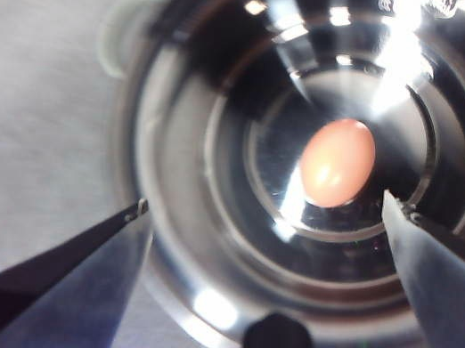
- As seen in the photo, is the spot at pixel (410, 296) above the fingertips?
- no
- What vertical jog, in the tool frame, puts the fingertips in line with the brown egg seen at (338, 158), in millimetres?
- down 26 millimeters
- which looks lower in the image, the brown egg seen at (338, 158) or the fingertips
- the fingertips
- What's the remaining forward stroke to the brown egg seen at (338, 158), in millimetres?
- 98 millimeters
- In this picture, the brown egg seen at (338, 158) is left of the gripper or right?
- right
